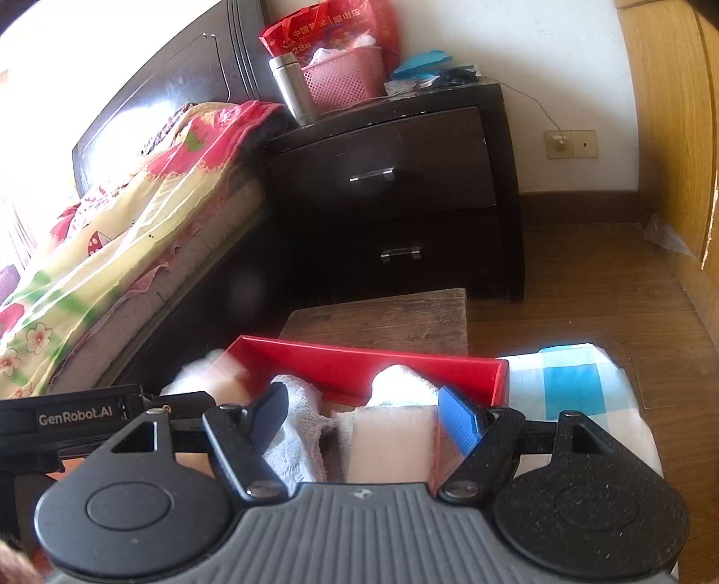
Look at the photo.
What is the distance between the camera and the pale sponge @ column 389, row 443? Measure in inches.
It's roughly 8 inches from the lens.
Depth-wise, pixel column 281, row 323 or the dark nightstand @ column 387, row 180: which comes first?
The nearer one is the dark nightstand @ column 387, row 180.
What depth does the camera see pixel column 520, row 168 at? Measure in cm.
Roughly 85 centimetres from the viewpoint.
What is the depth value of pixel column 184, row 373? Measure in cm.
Pixel column 184, row 373 sits about 50 centimetres away.
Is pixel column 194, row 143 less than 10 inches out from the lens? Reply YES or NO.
NO.
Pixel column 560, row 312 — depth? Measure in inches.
That's 26 inches.
